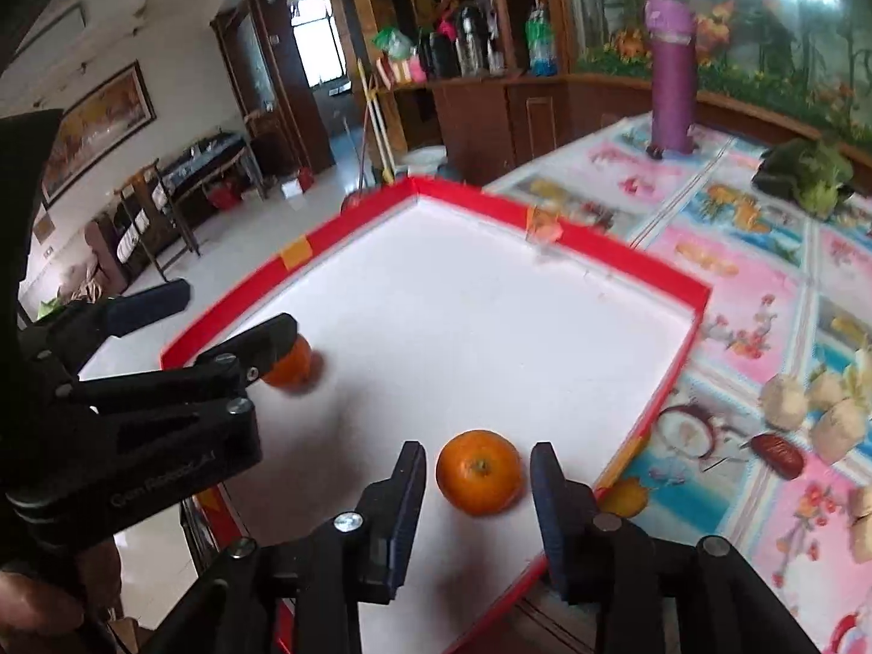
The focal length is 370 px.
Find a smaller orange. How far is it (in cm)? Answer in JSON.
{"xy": [480, 468], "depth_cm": 12.6}
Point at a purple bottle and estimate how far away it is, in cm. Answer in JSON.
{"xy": [677, 104], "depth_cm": 34.5}
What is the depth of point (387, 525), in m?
0.078
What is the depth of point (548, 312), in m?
0.212
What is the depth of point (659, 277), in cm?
20.2
